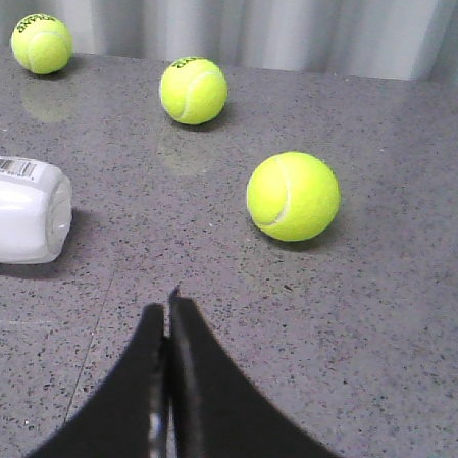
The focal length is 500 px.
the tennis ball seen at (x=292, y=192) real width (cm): 7
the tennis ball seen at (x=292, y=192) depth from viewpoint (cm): 35
